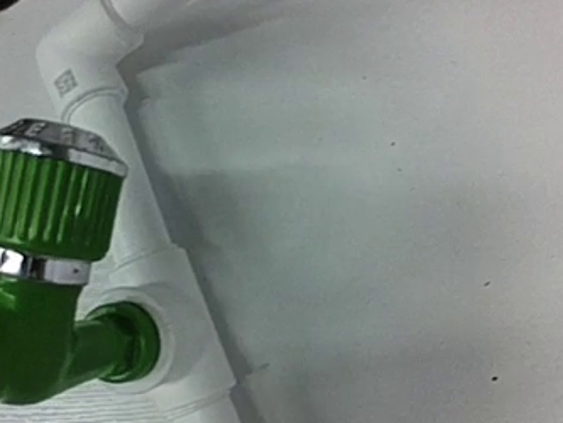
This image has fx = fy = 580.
Q: Estimate depth: the point at (195, 386). Roughly is fine.
A: approximately 21 centimetres
Q: what is distance of the point at (388, 395) to the camera
Roughly is fine.
A: approximately 25 centimetres
Q: If I'm looking through this camera, how far away is the point at (548, 104)? Roughly is fine.
A: approximately 30 centimetres
Q: How much distance separates the camera from the point at (364, 344)? Roughly is fine.
A: approximately 26 centimetres
